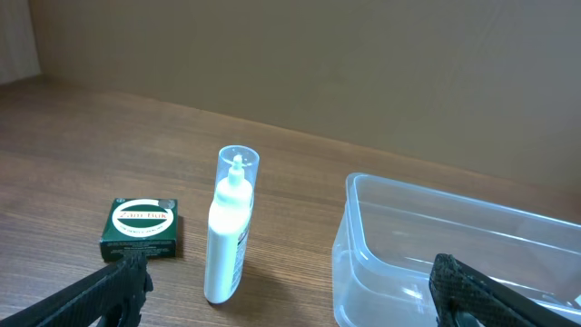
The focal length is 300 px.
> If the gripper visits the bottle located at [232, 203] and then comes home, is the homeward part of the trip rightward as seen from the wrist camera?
Yes
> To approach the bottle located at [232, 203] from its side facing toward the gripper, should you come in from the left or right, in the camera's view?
Right
